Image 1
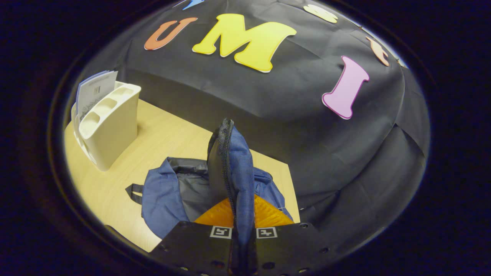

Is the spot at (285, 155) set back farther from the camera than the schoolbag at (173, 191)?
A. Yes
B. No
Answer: A
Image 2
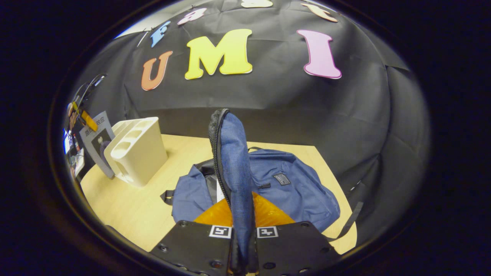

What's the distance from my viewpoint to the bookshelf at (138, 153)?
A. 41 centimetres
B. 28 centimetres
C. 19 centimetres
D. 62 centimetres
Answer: B
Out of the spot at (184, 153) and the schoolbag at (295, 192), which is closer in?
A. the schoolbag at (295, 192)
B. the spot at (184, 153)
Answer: A
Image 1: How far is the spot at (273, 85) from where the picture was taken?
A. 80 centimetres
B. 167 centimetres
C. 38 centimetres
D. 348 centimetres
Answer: C
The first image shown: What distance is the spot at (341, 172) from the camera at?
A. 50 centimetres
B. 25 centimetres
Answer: A
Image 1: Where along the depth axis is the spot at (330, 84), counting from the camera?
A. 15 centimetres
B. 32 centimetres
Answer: B
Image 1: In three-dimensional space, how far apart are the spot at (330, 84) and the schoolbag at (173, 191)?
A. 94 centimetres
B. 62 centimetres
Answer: B
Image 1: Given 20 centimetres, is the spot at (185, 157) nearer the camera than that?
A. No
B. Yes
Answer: A
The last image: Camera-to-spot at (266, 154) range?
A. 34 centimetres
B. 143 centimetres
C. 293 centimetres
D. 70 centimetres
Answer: A
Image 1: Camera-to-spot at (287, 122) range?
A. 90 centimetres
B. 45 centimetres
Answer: B
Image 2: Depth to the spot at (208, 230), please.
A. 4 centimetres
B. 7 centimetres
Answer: B
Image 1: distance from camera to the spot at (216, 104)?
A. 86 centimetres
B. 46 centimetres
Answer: B
